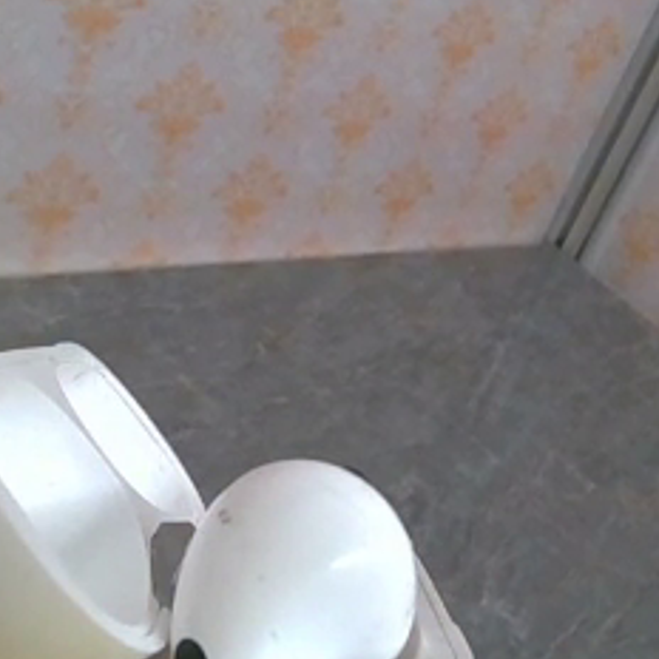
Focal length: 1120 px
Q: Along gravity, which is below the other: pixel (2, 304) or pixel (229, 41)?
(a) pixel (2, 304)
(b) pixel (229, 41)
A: (a)
